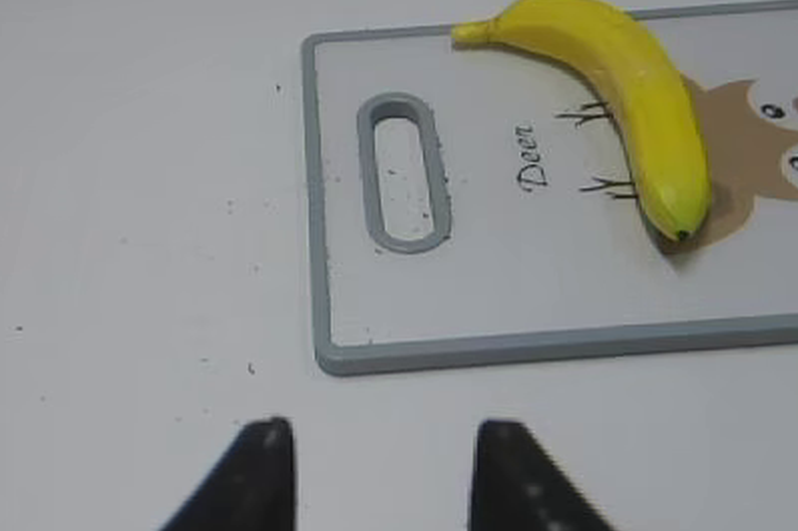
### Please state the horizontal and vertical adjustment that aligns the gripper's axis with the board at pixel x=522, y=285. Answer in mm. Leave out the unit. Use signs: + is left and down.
-65, 99

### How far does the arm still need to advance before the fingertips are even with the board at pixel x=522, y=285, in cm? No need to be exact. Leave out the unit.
29

